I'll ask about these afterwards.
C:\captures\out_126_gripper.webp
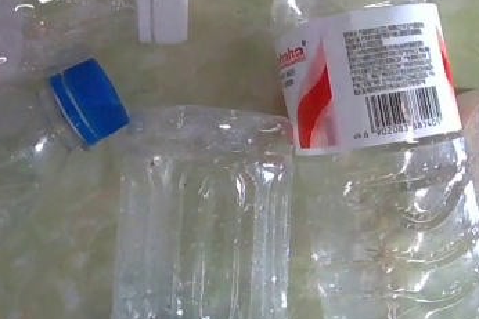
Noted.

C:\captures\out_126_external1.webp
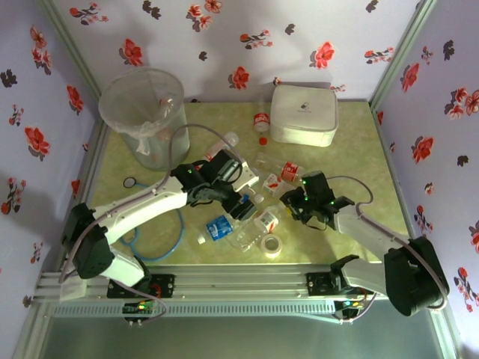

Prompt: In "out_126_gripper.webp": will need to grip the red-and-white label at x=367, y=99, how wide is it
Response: That'd be about 2.4 inches.

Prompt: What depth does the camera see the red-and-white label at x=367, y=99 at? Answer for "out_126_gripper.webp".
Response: Approximately 7.6 inches.

